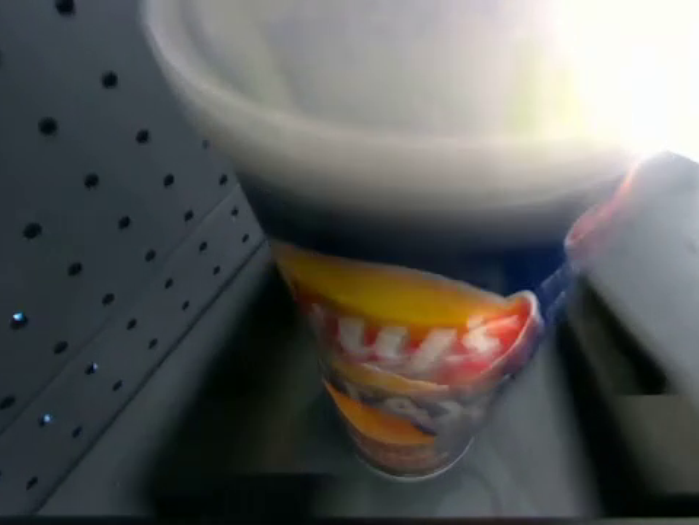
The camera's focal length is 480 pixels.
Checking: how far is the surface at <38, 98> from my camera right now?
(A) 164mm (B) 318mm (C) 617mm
(A) 164mm
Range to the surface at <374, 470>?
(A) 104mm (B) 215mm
(B) 215mm
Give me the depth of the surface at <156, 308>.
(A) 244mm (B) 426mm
(A) 244mm
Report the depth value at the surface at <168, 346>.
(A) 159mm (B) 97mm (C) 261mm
(C) 261mm
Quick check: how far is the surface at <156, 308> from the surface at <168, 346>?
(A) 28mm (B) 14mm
(A) 28mm
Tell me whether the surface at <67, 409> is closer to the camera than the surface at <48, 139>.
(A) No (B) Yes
(A) No
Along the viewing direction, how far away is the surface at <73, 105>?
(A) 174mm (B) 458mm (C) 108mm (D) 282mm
(A) 174mm
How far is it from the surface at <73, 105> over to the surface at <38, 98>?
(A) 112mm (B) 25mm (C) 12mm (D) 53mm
(C) 12mm
